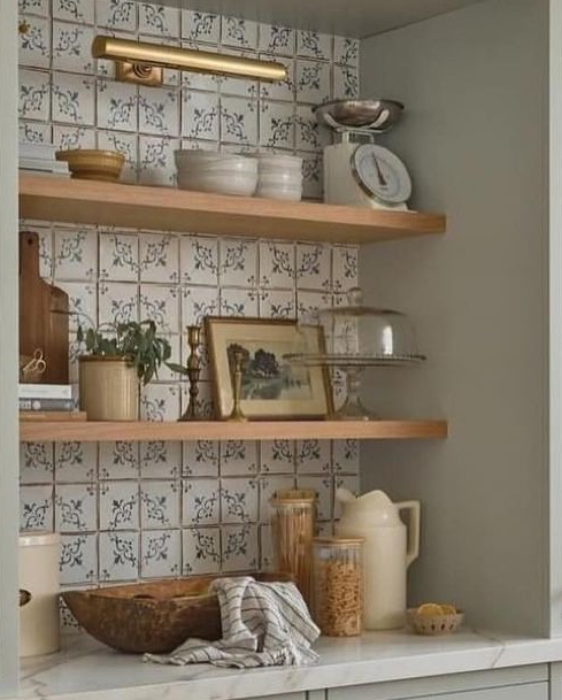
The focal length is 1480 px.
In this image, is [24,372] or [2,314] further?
[24,372]

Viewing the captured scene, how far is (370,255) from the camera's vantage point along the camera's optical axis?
327 cm

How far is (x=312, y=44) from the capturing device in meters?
3.23

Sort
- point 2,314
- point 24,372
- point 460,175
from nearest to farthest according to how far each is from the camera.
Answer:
point 2,314 < point 24,372 < point 460,175

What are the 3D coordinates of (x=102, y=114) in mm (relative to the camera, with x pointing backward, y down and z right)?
(-2879, -460, -348)

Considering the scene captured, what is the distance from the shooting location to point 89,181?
2559 millimetres

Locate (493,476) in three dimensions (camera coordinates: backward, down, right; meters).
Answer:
(-2.96, 0.25, 0.42)

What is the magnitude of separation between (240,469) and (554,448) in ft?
2.15

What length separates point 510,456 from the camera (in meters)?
2.92

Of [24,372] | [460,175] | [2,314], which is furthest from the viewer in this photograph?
[460,175]

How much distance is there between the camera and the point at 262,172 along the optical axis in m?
2.86

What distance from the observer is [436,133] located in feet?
10.2

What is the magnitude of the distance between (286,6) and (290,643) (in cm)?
129

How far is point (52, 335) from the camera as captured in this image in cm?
270

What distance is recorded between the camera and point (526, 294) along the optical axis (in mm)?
2906

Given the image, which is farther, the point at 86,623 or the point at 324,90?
the point at 324,90

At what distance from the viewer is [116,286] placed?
2.90m

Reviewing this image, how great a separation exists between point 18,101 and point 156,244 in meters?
0.52

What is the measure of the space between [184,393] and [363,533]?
455mm

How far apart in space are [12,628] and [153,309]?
931mm

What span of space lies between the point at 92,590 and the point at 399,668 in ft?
1.92

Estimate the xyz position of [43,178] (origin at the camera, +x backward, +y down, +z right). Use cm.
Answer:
(-246, -29, -40)

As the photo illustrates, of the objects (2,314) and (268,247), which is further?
(268,247)
